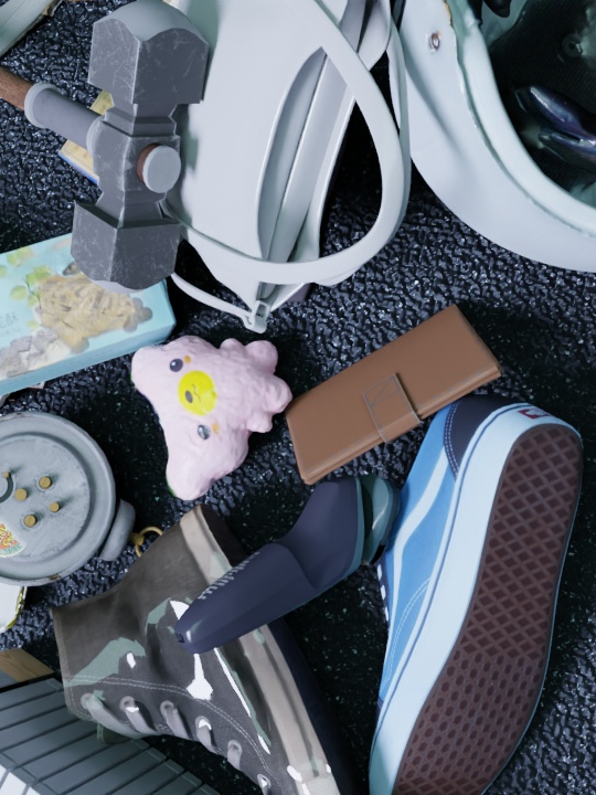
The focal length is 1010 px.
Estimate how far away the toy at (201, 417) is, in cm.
61.3
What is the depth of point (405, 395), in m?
0.569
